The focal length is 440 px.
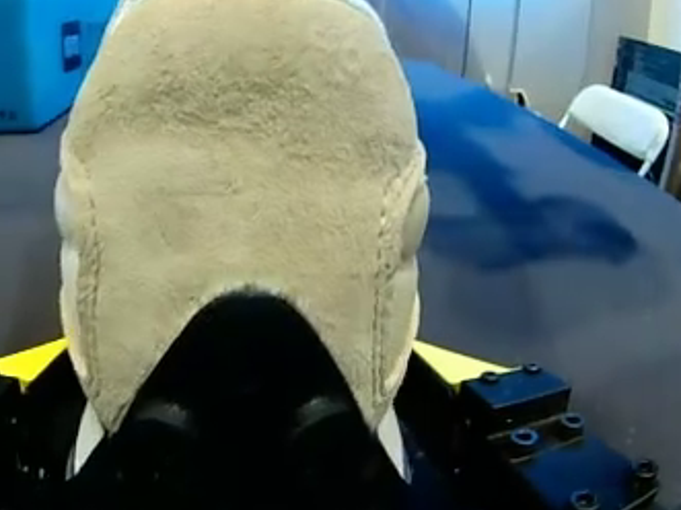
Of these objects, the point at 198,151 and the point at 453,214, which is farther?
the point at 453,214

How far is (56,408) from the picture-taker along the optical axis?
0.258 feet

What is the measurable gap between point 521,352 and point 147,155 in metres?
0.164

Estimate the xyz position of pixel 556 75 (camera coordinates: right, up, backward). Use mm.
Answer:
(1296, 940, -2135)

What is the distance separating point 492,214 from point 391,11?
2010mm

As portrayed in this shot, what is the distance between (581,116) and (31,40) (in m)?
1.470

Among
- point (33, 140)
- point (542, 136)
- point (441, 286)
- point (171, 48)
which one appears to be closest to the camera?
point (171, 48)

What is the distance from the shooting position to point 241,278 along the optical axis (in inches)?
2.42

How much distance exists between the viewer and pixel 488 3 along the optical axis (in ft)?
6.201

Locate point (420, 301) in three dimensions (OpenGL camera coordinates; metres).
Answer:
(0.036, -0.021, -0.194)

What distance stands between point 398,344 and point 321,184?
31mm

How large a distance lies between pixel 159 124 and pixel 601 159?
0.518 meters

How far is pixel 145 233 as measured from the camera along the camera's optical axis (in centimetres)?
5.8

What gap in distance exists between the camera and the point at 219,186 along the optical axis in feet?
0.195

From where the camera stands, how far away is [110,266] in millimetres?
58

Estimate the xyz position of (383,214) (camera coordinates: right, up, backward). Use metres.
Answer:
(0.007, 0.006, -0.066)

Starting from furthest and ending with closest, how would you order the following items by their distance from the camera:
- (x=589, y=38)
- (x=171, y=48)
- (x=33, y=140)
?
(x=589, y=38) > (x=33, y=140) > (x=171, y=48)

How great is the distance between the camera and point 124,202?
0.188 feet

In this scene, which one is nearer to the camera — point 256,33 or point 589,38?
point 256,33

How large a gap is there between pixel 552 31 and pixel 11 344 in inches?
102.78

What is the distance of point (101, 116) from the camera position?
0.055 m

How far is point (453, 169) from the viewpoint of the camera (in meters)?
0.344

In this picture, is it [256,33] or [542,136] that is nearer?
[256,33]
